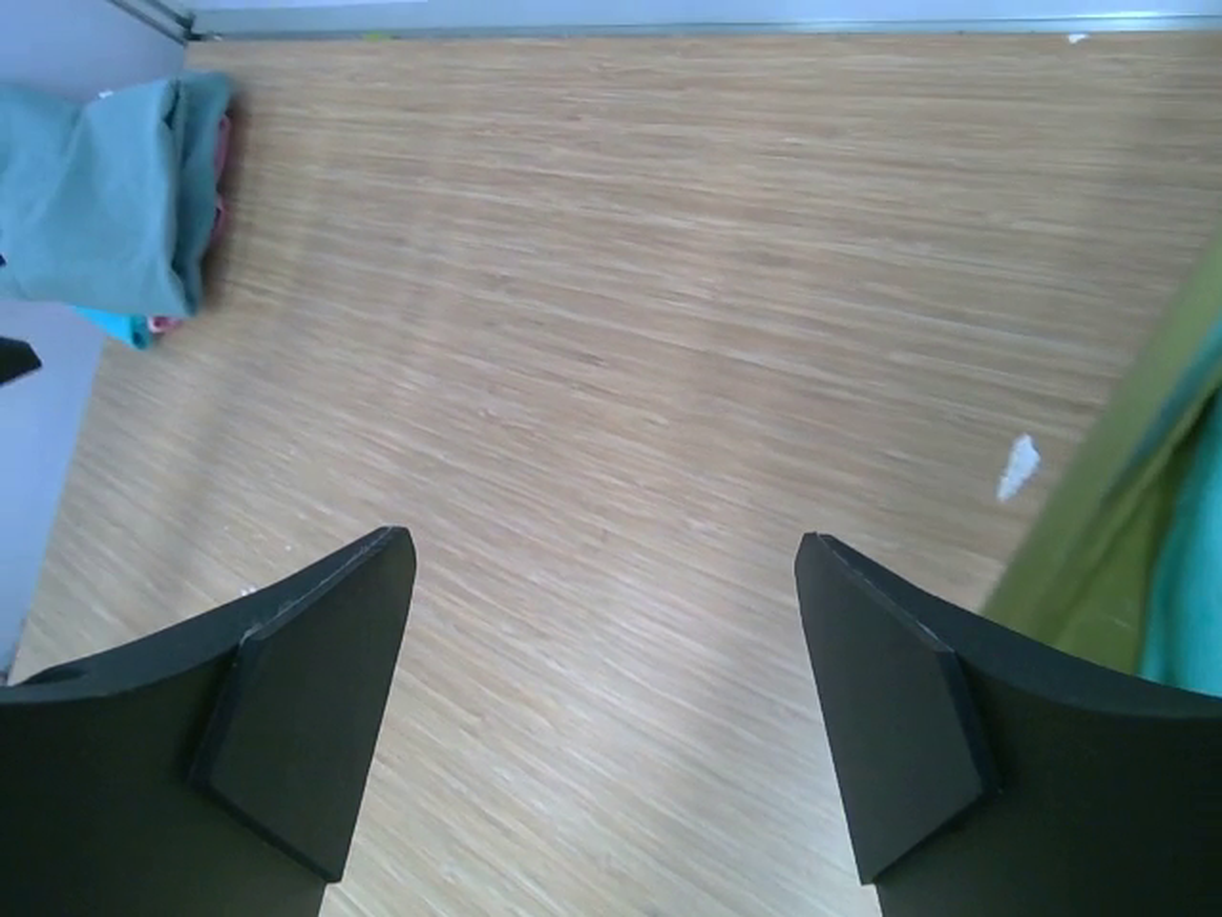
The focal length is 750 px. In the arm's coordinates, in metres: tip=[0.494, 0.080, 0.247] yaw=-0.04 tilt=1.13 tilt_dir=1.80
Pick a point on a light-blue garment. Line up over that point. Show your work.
Light-blue garment: pixel (1180, 654)
Going straight down, the gripper lands at: (848, 577)
Error right in the picture ≈ 0.120 m
Error up in the picture ≈ -0.028 m
Picture right, in the arm's axes = (cos(yaw), sin(yaw)) = (cos(-0.04), sin(-0.04)) = (0.999, -0.040)
Picture up, in the arm's axes = (-sin(yaw), cos(yaw)) = (0.040, 0.999)
Move = error right · picture right + error up · picture up = 0.120 · (0.999, -0.040) + (-0.028) · (0.040, 0.999) = (0.119, -0.033) m
New position = tip + move = (0.494, 0.080) + (0.119, -0.033) = (0.613, 0.047) m
Length of the move = √(0.119² + (-0.033)²) = 0.123 m
Lined up already (within 0.02 m)? 0.123 ≥ 0.02, so no
